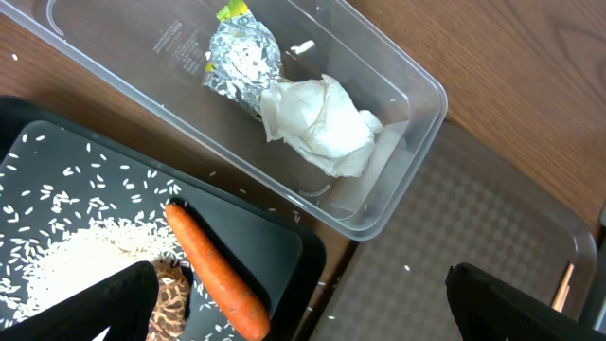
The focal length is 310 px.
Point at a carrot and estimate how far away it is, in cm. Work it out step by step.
Pixel: (240, 306)
Opposite edges: (202, 281), (227, 263)
Size in pixels = √((227 − 202)² + (281 − 263)²) = 31 px
Real size ≈ 2.5 cm
Distance = focal length × real size ÷ size in pixels = 310 × 2.5 ÷ 31 = 25.0 cm
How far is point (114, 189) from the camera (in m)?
0.25
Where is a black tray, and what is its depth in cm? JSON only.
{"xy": [275, 252], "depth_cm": 28.7}
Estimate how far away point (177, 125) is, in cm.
18.8
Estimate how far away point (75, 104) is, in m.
0.25
